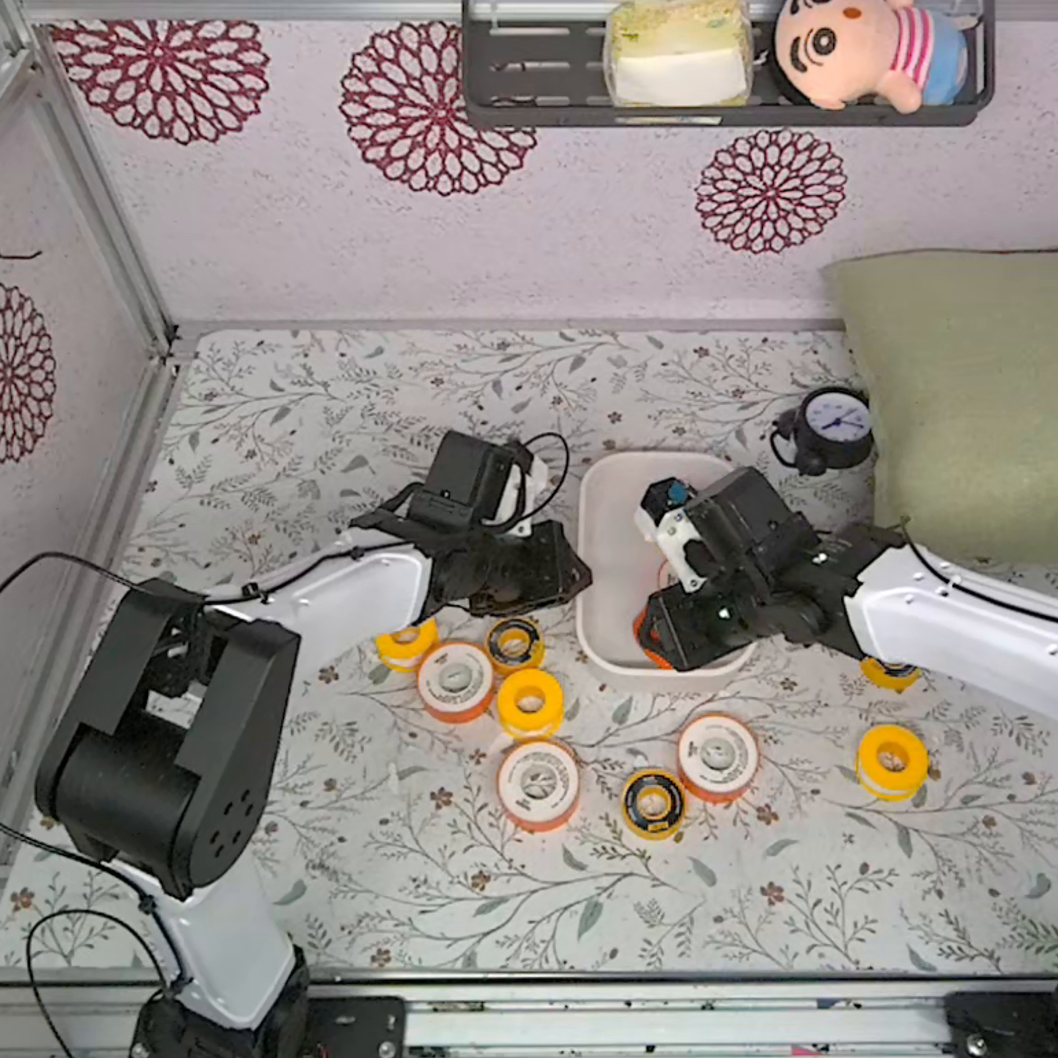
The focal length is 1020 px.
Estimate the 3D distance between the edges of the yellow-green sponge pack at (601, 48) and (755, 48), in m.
0.138
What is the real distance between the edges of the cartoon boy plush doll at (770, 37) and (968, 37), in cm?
17.6
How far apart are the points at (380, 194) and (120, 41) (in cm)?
29.1
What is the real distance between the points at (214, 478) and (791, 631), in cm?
69.3
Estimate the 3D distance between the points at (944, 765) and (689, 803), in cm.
23.1
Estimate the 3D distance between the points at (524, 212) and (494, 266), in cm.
9.3
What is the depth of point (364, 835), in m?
0.863
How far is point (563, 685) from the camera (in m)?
0.940
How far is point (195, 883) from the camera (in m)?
0.481
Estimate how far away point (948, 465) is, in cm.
96.2
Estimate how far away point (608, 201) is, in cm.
115.9
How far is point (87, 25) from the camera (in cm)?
98.1
